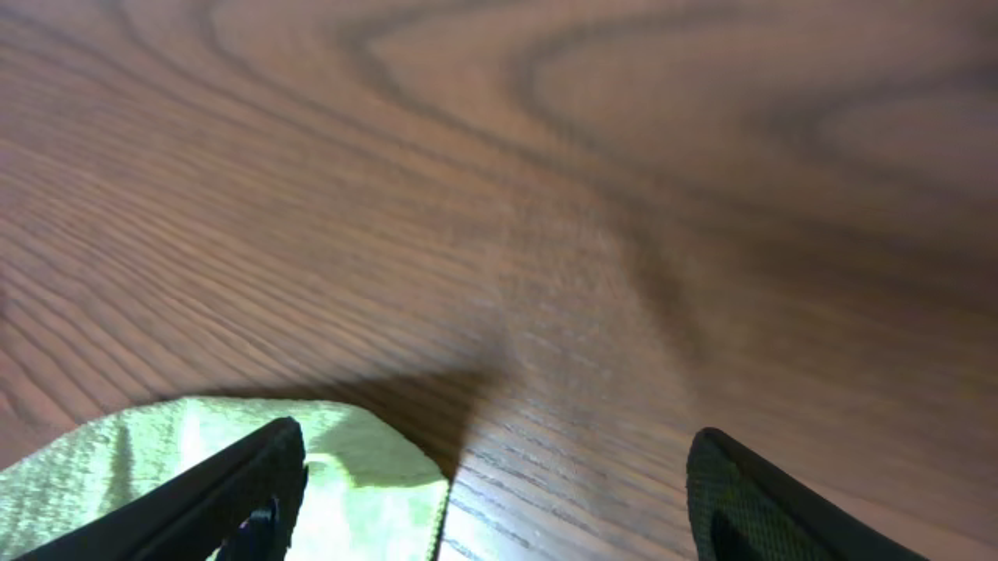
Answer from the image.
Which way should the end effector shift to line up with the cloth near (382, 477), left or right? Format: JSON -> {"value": "left"}
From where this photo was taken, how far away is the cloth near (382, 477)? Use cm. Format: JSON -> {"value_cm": 16.9}
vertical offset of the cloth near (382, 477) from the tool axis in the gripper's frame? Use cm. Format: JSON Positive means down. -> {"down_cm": 6.0}
